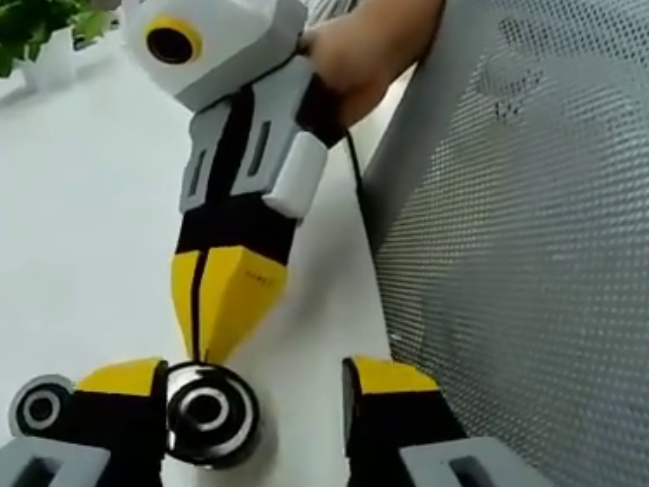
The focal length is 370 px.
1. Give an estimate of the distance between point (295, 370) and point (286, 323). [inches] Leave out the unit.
1.1
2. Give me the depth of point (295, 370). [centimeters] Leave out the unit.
16.7
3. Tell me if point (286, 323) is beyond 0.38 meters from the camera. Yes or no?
no
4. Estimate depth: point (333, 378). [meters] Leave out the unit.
0.164
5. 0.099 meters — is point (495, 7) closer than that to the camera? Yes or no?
no
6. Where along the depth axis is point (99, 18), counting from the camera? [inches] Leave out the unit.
22.9
